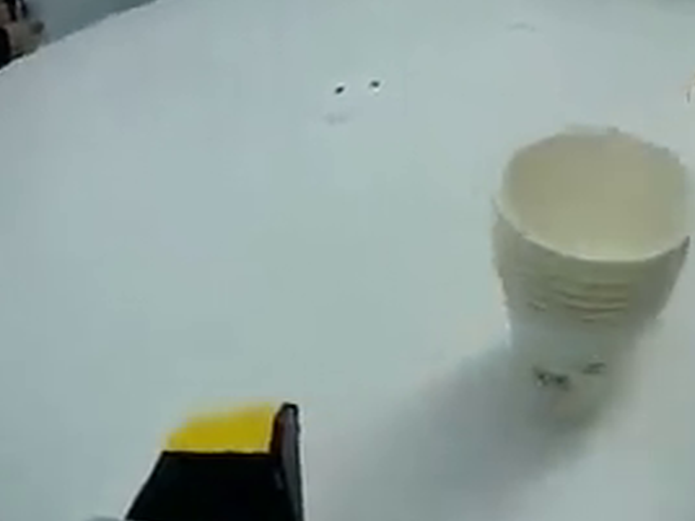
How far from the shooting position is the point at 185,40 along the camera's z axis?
0.684 meters

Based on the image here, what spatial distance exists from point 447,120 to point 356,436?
0.276 m

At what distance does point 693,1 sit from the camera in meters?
0.552

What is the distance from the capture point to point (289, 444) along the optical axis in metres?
0.103

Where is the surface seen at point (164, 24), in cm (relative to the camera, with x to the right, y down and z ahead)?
(-30.1, -32.9, 75.6)

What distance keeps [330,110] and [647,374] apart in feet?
1.136

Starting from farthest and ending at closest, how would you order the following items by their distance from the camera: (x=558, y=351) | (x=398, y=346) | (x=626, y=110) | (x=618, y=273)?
(x=626, y=110)
(x=398, y=346)
(x=558, y=351)
(x=618, y=273)

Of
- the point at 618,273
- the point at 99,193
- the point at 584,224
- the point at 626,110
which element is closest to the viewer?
the point at 618,273

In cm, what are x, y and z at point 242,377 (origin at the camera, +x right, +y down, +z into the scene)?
(-6.0, 6.4, 29.7)

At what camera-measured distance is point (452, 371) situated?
274mm

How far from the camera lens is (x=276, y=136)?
46.3cm

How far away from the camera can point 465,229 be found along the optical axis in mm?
342

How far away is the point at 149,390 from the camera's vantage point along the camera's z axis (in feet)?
0.987

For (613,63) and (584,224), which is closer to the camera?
(584,224)

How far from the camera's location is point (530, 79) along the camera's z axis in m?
0.461

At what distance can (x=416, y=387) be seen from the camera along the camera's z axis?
27.2 centimetres

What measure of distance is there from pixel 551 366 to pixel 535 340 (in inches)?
0.70

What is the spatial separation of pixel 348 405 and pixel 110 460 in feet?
0.464

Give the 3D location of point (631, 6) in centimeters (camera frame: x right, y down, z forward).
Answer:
(33.8, -31.2, 55.7)

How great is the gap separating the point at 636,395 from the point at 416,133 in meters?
0.270

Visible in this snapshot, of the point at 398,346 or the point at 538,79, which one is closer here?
the point at 398,346

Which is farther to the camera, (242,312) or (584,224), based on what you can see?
(242,312)

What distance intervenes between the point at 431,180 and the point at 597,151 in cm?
19.9
